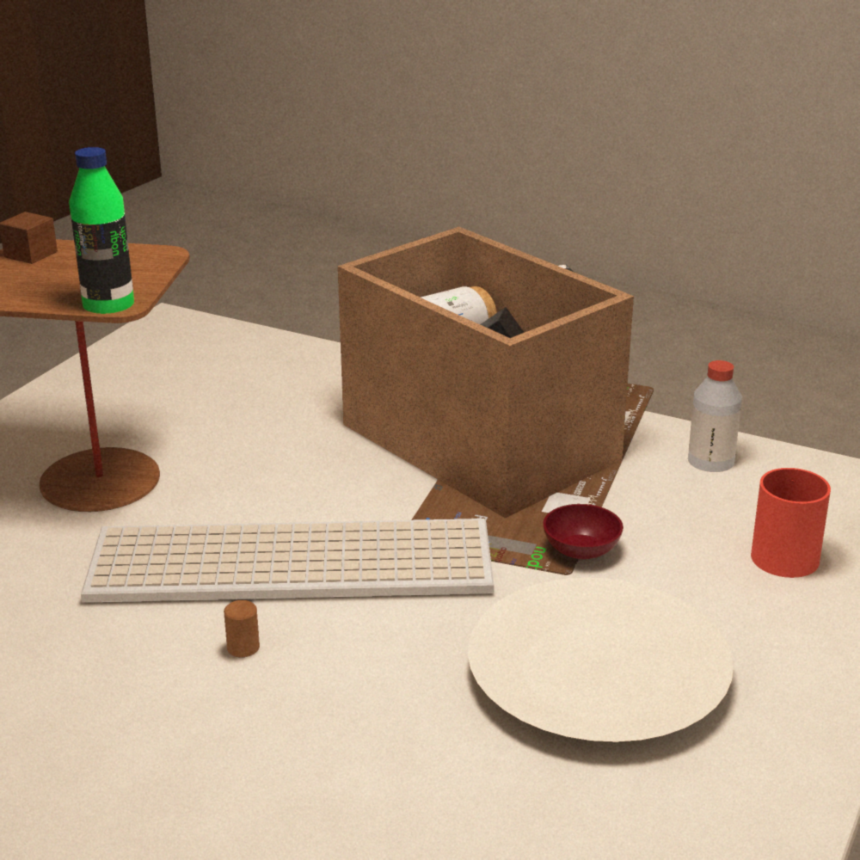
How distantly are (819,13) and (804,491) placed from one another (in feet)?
8.14

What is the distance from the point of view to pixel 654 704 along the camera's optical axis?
1363mm

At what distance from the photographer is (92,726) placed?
134.4cm

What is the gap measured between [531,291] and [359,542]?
40.5cm

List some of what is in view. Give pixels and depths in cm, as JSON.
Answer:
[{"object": "bottle", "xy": [100, 236], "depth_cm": 147.1}, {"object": "bowl", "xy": [582, 530], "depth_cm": 161.9}]

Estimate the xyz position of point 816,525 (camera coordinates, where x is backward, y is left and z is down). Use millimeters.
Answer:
(-1526, -411, 101)

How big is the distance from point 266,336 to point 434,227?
2.62 meters

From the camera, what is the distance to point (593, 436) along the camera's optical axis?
1712 mm

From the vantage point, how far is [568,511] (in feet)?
5.31

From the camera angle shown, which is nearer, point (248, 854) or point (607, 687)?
point (248, 854)

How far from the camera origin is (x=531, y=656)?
56.20 inches

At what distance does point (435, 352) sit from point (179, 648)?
453 mm

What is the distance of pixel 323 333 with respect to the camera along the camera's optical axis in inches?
158.91

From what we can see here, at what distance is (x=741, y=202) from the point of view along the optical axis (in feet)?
13.23

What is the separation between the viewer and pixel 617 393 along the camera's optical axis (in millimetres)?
1712

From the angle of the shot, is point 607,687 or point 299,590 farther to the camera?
point 299,590

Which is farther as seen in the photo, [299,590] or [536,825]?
[299,590]

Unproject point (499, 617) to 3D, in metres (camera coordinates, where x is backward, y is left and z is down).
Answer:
(-1.457, -0.070, 0.191)
